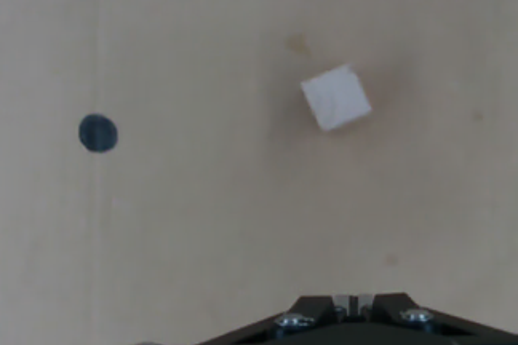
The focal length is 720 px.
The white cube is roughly 0.029 m across.
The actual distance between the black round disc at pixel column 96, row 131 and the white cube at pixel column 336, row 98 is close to 0.143 m.
